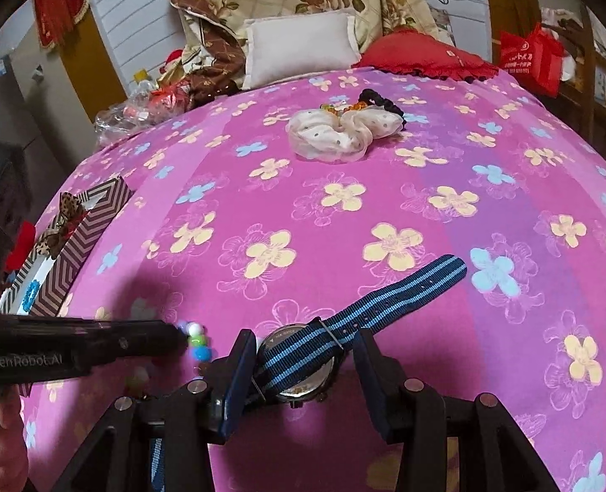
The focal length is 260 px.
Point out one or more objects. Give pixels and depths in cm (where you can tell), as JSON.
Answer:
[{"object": "red cushion", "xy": [421, 60]}, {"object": "black hair tie", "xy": [383, 99]}, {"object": "leopard-print bow", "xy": [62, 221]}, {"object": "white dotted scrunchie", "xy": [340, 133], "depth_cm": 24.2}, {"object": "wristwatch", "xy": [299, 363], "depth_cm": 10.6}, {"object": "chevron-patterned gift box", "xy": [77, 242]}]

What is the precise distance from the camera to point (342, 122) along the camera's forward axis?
245 mm

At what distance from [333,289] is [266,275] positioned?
0.147ft

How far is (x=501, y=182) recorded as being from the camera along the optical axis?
0.597 feet

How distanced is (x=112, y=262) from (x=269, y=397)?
0.23 metres

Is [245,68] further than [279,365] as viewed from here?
Yes

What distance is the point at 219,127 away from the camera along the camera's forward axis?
0.41m

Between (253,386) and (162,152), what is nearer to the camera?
(253,386)

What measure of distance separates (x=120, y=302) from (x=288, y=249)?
0.507ft

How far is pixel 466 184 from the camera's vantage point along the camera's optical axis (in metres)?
0.19

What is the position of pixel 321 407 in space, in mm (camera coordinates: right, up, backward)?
(9, -75, -103)

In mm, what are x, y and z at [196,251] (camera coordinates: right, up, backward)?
(-86, -3, -197)

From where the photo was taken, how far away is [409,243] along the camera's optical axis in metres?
0.16

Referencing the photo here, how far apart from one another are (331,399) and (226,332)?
0.07m

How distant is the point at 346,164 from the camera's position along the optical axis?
236 millimetres

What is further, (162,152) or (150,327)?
(162,152)

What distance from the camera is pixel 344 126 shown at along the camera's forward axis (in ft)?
0.80

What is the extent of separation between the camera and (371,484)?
0.237ft
